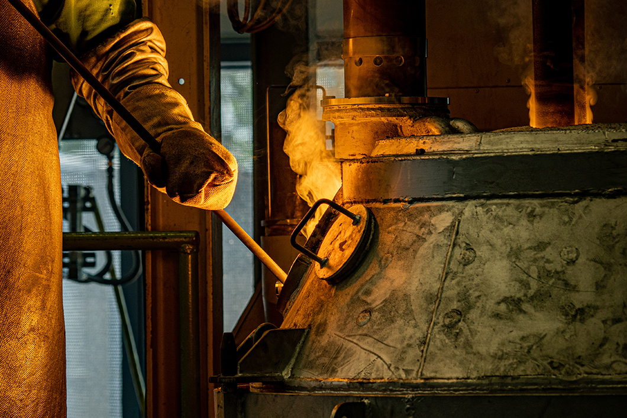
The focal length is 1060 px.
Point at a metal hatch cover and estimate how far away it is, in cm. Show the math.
Pixel: (345, 245)
Opposite edges: (324, 279), (367, 208)
Size in pixels = sqrt((367 - 324)^2 + (279 - 208)^2) = 83 px
Physical size ≈ 15.3 cm
Distance = focal length * physical size / size in pixels = 1060 * 15.3 / 83 = 195.4 cm
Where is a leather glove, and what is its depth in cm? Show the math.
Pixel: (160, 116)
Opposite edges: (105, 41), (218, 209)
Size in pixels = sqrt((218 - 105)^2 + (209 - 41)^2) = 202 px
Physical size ≈ 40.6 cm
Distance = focal length * physical size / size in pixels = 1060 * 40.6 / 202 = 213.0 cm
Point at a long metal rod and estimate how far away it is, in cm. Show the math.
Pixel: (251, 245)
Opposite edges: (217, 210), (285, 279)
Size in pixels = sqrt((285 - 217)^2 + (279 - 210)^2) = 97 px
Physical size ≈ 20.6 cm
Distance = focal length * physical size / size in pixels = 1060 * 20.6 / 97 = 225.1 cm
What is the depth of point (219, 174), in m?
2.023
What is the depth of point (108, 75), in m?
2.230
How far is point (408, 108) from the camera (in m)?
2.531
